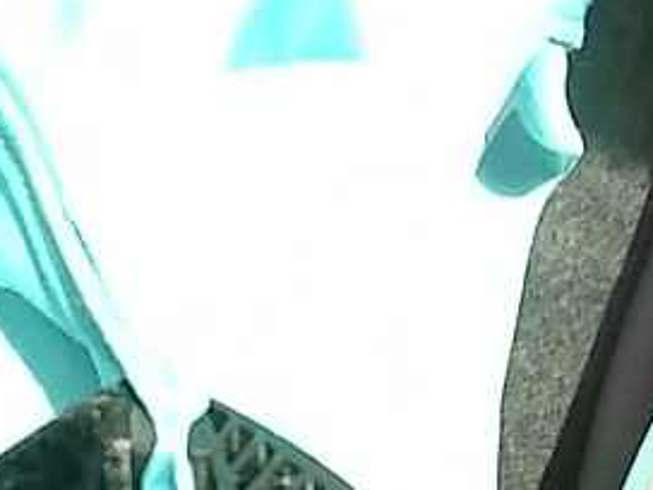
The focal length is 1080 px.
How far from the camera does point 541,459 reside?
0.210m

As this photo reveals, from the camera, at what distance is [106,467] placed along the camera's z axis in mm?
119

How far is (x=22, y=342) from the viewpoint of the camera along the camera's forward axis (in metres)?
0.171

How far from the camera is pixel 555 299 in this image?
0.209 metres

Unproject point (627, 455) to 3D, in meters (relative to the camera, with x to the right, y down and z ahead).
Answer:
(0.051, 0.036, 0.189)

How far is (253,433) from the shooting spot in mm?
125

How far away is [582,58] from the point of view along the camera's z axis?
0.682 ft

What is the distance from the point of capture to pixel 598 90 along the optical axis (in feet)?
0.684

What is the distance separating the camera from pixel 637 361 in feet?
0.643

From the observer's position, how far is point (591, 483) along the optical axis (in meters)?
0.199

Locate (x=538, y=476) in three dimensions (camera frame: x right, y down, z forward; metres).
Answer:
(0.040, 0.044, 0.211)
